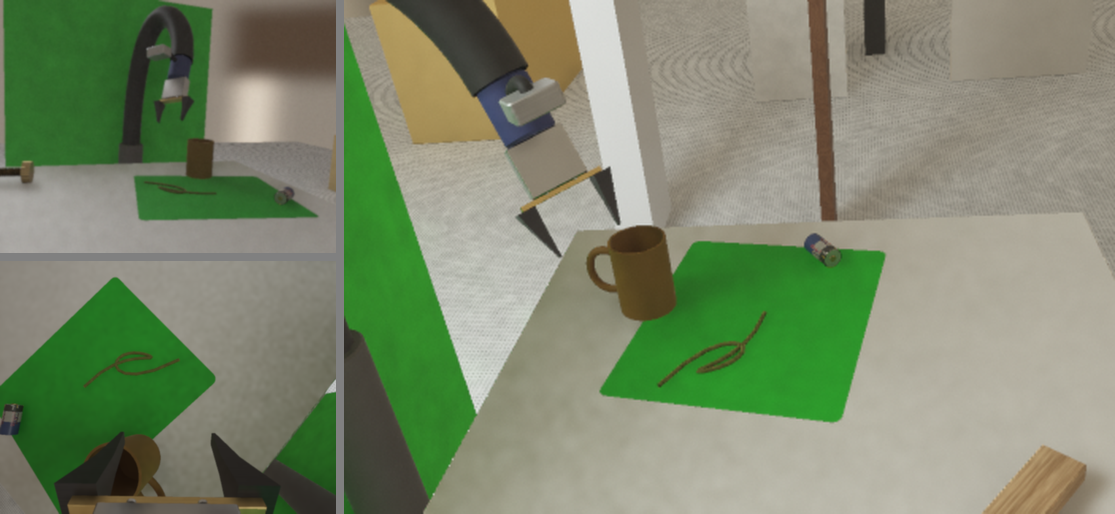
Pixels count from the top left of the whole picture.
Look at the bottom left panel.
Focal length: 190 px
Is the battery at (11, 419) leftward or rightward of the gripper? left
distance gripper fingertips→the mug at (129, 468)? ~17.0 centimeters
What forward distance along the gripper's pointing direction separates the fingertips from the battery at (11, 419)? ~14.9 centimeters
